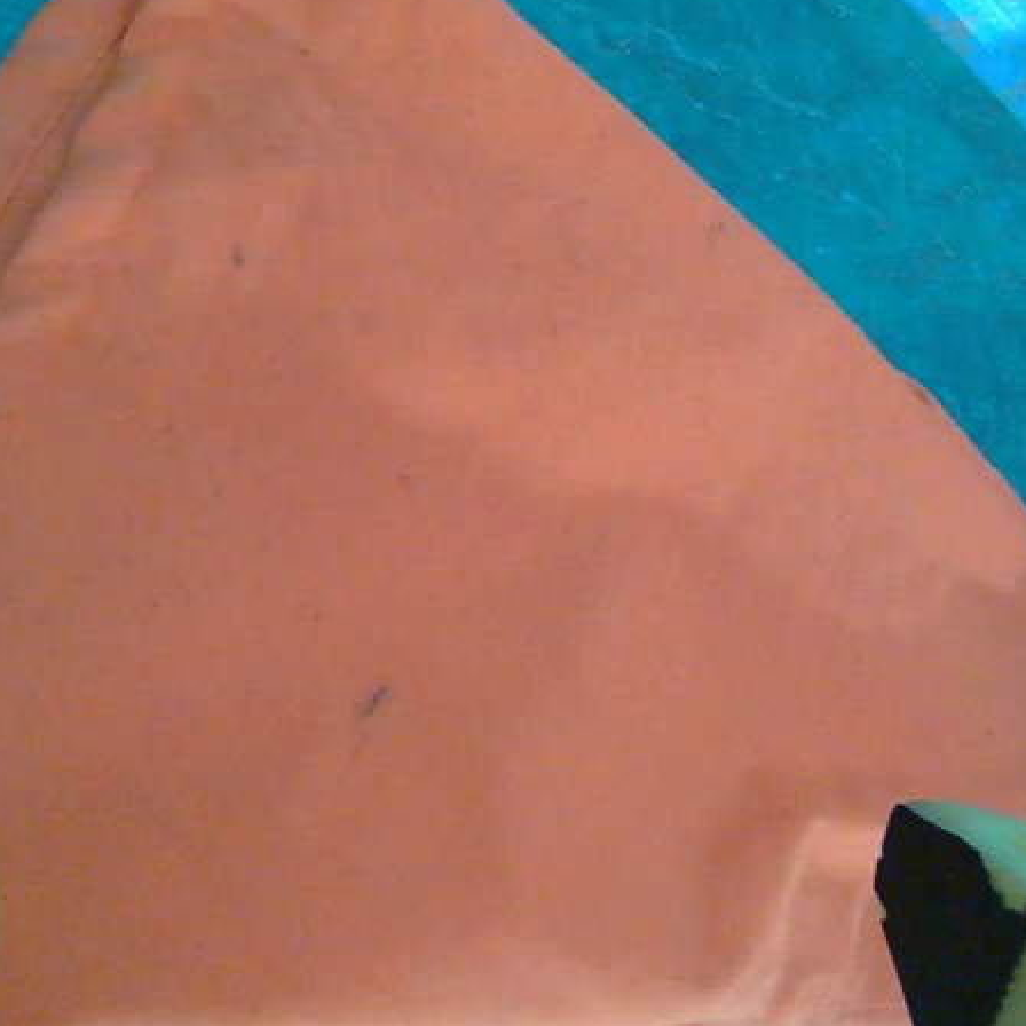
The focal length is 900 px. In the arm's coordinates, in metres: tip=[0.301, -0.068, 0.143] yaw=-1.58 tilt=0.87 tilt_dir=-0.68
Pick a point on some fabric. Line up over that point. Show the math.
Fabric: pixel (314, 504)
Where the gripper would land: (108, 773)
Gap right in the image ≈ 0.045 m
Gap up in the image ≈ 0.061 m
Image right, in the arm's axes = (cos(yaw), sin(yaw)) = (cos(-1.58), sin(-1.58)) = (-0.009, -1.000)
Image up, in the arm's axes = (-sin(yaw), cos(yaw)) = (1.000, -0.009)
Move = gap right * image right + gap up * image up = 0.045 * (-0.009, -1.000) + 0.061 * (1.000, -0.009) = (0.061, -0.046) m
Goal = tip + move = (0.301, -0.068) + (0.061, -0.046) = (0.362, -0.114) m
Distance to move = sqrt(0.061^2 + (-0.046)^2) = 0.076 m
Lined up to begin with (within 0.02 m)? 0.076 >= 0.02, so no
